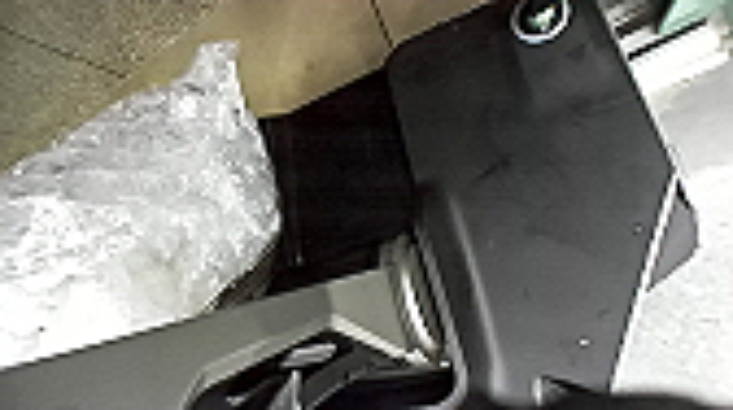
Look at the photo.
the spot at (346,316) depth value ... 293 mm.
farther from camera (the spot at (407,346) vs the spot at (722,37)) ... The spot at (722,37).
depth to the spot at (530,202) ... 391 mm.
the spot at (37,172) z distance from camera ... 286 mm.
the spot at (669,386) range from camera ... 560 mm.
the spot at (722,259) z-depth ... 545 mm.
